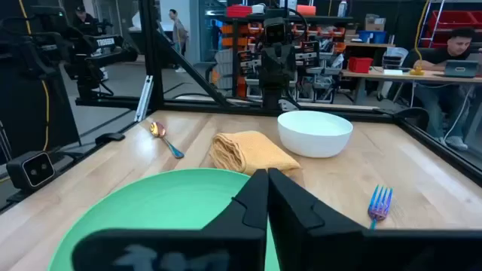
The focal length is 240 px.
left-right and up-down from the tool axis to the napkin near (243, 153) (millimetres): left by 10, down by 105
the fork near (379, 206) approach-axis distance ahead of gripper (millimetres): 193
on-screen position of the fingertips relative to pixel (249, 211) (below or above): above
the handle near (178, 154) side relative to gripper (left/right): left
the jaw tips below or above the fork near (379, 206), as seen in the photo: above
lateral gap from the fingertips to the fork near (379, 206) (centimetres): right by 18.6
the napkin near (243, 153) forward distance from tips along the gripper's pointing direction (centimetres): 25.5
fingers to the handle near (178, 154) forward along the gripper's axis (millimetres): 351
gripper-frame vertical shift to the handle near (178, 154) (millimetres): down by 153
